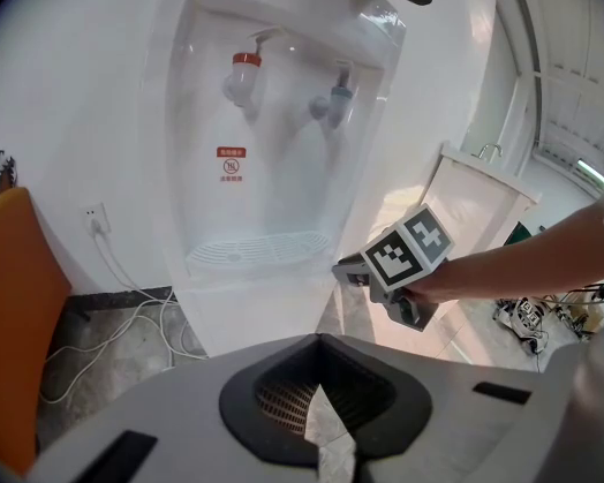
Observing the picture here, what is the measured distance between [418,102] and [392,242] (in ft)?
2.335

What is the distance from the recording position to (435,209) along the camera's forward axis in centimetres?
76.5

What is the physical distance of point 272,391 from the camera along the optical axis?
5.9cm

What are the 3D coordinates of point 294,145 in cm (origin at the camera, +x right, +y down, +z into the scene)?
(-1.2, -13.1, 22.4)

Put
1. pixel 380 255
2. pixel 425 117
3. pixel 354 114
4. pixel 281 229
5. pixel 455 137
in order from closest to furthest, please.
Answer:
pixel 380 255, pixel 354 114, pixel 281 229, pixel 425 117, pixel 455 137

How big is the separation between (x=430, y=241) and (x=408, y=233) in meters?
0.030

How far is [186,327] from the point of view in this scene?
0.523 metres

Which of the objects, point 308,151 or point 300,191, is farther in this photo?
point 300,191

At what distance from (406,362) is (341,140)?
10.81 inches

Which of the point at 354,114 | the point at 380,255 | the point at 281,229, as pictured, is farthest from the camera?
the point at 281,229

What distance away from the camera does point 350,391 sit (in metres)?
0.065

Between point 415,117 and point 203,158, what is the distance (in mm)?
755

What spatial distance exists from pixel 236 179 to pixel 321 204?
5.73 inches

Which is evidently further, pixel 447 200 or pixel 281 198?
pixel 447 200

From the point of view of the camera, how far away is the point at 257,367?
62 millimetres

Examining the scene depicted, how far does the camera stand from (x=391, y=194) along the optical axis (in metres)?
0.727

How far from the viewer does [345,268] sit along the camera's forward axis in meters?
0.277

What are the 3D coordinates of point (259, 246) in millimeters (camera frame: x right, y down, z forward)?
(-64, 7, 264)

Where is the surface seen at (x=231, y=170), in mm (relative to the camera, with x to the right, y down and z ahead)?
(-89, -90, 205)

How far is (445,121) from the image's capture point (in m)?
0.572

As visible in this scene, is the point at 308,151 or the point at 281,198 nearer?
the point at 308,151

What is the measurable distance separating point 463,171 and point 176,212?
1040 millimetres

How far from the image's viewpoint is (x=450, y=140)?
2.124 ft
